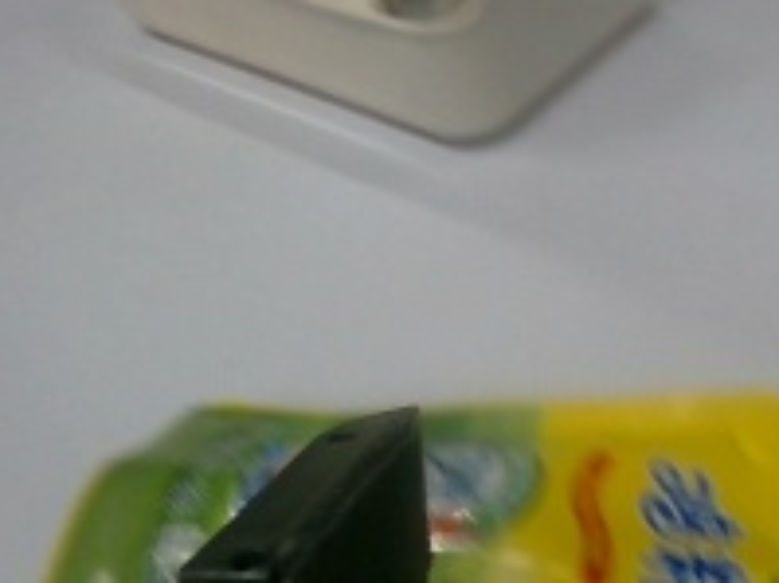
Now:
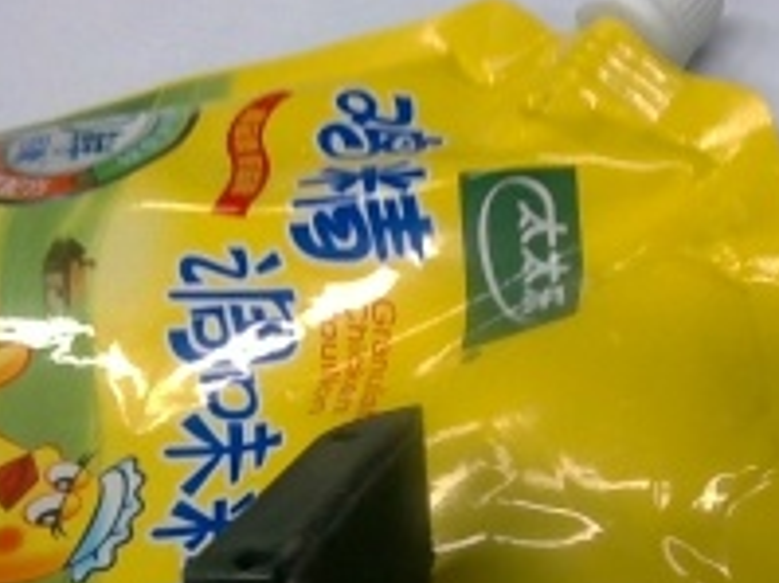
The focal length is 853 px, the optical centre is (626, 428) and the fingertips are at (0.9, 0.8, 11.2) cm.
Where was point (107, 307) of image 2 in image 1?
out of view
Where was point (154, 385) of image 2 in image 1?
out of view
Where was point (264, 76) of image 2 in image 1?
[570, 417]
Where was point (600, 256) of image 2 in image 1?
out of view
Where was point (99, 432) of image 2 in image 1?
out of view
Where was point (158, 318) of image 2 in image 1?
out of view
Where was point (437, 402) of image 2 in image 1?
out of view
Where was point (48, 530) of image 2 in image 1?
out of view
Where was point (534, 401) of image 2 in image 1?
out of view
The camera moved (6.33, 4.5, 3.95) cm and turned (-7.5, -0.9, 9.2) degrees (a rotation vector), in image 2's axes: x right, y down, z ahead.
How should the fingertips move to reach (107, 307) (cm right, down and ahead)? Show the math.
Same point in image 1: out of view, so can't triangulate
Depth by eye ~ 13.5 cm
Right of the camera = (x - centre x) * depth / focal length = (107 - 626) * 13.5 / 853 = -8.2 cm
Down from the camera = (y - centre y) * depth / focal length = (307 - 428) * 13.5 / 853 = -1.9 cm
Offset = (right, down, depth) - fingertips = (-8.2, -1.9, 13.5) - (0.9, 0.8, 11.2) = (-9.1, -2.7, 2.3) cm
If I closed now, would that point be between the fingertips? no
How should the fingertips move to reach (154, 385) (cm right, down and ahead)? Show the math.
Same point in image 1: out of view, so can't triangulate
Depth by eye ~ 13.1 cm
Right of the camera = (x - centre x) * depth / focal length = (154 - 626) * 13.1 / 853 = -7.2 cm
Down from the camera = (y - centre y) * depth / focal length = (385 - 428) * 13.1 / 853 = -0.7 cm
Offset = (right, down, depth) - fingertips = (-7.2, -0.7, 13.1) - (0.9, 0.8, 11.2) = (-8.1, -1.5, 1.9) cm
If I closed now, would that point be between the fingertips? no
